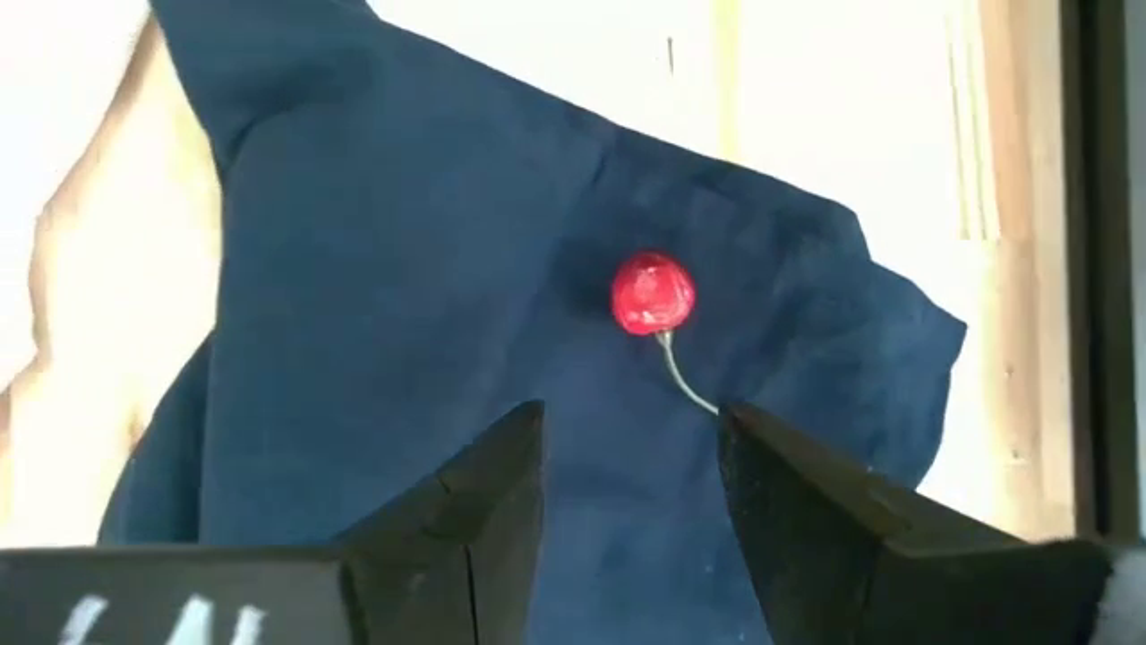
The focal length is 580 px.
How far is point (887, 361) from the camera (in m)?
0.153
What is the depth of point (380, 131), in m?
0.139
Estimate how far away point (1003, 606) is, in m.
0.043
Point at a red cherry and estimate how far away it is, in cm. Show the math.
Location: (654, 292)
Opposite edges: (613, 293), (693, 293)
Span in pixels = 693 - 613 = 80 px
Actual span ≈ 2.1 cm
Depth = focal length * actual span / span in pixels = 580 * 2.1 / 80 = 15.2 cm
